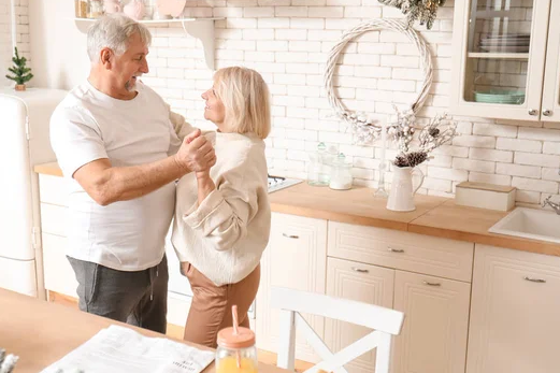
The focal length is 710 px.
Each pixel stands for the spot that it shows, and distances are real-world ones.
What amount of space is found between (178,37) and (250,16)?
0.51 meters

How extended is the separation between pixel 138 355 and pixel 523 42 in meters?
2.05

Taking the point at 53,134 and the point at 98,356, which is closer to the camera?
the point at 98,356

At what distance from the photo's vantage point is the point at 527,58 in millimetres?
2907

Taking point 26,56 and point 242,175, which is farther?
point 26,56

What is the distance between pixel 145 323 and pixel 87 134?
76cm

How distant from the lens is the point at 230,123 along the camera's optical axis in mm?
2323

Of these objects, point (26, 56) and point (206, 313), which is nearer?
point (206, 313)

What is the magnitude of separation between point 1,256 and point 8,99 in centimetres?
94

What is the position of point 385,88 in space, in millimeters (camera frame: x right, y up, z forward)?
(518, 481, 3485)

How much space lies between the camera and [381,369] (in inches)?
72.1

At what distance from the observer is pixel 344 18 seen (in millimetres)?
3524

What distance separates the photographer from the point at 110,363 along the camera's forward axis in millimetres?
1667

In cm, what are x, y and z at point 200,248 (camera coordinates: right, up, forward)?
(-26, -21, 234)

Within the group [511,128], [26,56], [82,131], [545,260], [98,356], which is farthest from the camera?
[26,56]

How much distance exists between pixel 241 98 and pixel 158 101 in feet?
1.33

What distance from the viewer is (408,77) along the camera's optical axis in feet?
11.2

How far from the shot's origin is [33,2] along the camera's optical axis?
4582 millimetres

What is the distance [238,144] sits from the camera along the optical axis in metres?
2.30

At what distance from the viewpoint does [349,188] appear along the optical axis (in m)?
3.58

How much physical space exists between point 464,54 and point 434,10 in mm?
277

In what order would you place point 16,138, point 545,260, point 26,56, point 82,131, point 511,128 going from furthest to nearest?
point 26,56, point 16,138, point 511,128, point 545,260, point 82,131

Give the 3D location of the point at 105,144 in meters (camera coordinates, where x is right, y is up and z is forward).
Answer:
(-0.57, 0.14, 2.30)
